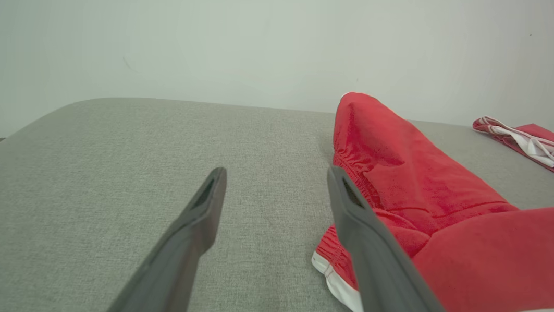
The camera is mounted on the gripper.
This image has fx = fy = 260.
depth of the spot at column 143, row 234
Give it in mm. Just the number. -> 193
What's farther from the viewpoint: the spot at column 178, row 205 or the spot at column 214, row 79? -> spot at column 214, row 79
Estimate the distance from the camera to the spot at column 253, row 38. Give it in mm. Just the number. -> 517
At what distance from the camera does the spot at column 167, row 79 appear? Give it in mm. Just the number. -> 545
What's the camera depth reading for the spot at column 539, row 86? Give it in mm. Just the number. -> 625
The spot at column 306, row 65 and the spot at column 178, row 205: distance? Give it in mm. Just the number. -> 442
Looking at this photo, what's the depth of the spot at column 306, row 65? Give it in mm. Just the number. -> 556
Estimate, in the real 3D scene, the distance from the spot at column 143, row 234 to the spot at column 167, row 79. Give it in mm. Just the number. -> 442
